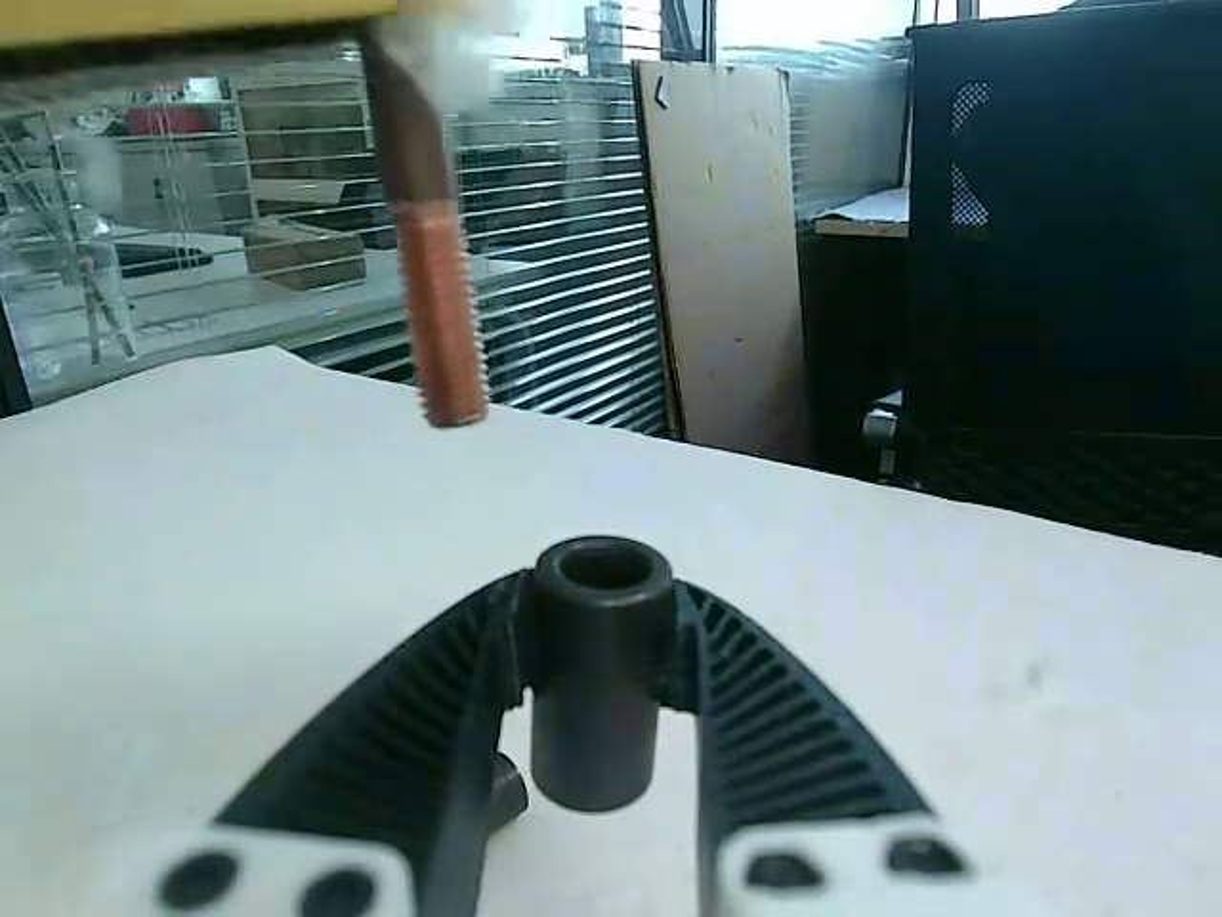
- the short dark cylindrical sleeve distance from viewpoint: 119 mm
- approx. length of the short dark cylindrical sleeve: 41 mm
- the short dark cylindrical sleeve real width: 17 mm
